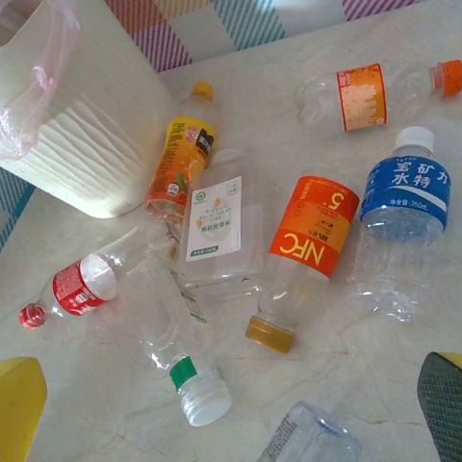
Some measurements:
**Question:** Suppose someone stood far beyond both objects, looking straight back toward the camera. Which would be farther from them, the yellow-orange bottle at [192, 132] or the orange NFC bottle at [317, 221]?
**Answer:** The orange NFC bottle.

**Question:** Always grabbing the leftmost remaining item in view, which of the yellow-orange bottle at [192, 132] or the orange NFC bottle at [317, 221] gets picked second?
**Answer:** The orange NFC bottle.

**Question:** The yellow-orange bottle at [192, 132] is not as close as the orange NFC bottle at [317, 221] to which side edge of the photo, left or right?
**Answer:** Right.

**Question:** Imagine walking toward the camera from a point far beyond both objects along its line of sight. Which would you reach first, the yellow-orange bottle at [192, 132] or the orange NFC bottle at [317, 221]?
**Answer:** The yellow-orange bottle.

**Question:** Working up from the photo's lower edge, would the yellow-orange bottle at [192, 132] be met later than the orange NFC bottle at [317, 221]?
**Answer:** Yes.

